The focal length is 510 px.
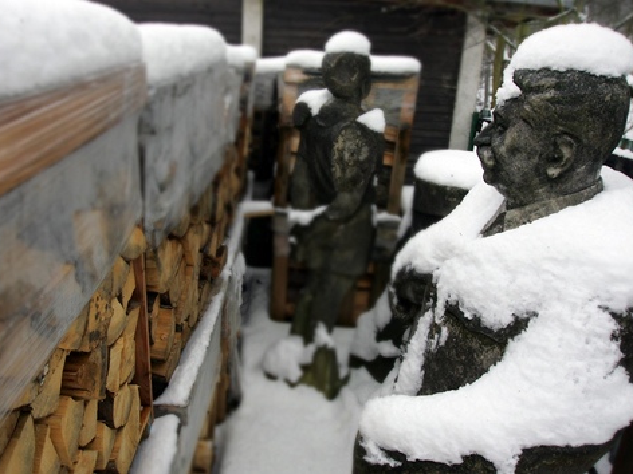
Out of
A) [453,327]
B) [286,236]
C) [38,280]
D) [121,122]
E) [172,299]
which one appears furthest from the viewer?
[286,236]

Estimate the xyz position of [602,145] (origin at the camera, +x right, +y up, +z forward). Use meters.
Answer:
(0.56, 0.18, 1.06)

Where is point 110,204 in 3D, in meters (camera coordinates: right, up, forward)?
(-0.42, 0.07, 1.01)

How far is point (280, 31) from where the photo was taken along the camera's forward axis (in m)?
5.06

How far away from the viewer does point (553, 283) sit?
1.06 meters

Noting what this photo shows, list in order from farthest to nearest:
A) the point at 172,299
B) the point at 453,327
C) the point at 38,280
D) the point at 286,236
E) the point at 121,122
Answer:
the point at 286,236 → the point at 172,299 → the point at 453,327 → the point at 121,122 → the point at 38,280

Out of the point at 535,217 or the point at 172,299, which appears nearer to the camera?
the point at 535,217

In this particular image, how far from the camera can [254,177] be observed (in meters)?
4.21

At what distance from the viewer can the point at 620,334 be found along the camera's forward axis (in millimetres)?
1035

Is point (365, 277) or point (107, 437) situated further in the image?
point (365, 277)

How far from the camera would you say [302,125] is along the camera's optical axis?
2262 millimetres

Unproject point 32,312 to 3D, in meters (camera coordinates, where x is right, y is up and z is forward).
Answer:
(-0.43, -0.12, 0.75)

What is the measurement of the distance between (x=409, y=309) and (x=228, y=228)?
1754mm

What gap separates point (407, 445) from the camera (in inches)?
48.1

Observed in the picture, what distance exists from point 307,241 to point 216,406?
1142 millimetres

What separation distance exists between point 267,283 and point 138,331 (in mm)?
2605

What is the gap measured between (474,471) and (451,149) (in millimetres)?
891

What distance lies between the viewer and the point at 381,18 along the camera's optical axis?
4.60 meters

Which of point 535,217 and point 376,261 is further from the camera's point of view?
point 376,261

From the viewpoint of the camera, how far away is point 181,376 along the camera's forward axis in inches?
70.5

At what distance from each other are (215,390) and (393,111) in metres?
1.70

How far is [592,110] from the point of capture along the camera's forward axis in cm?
103

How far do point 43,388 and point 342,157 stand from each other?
5.68ft
